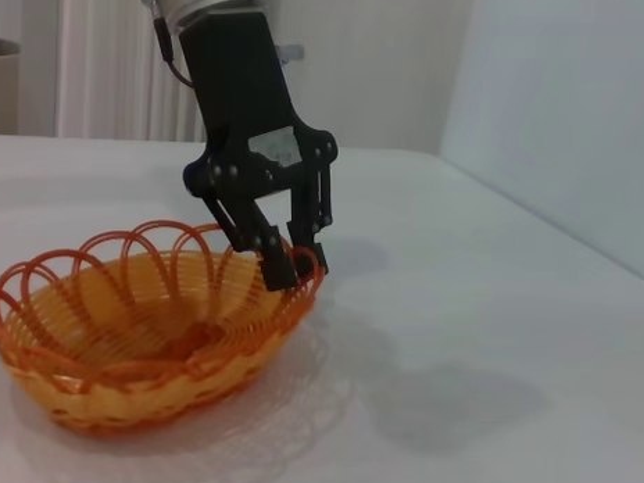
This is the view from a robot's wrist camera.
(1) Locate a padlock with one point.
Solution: I can't see the padlock here.
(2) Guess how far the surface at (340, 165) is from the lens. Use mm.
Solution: Around 812 millimetres.
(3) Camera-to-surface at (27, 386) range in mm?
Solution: Around 333 millimetres.
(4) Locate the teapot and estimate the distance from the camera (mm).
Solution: I can't answer that: there isn't a teapot in the photo.
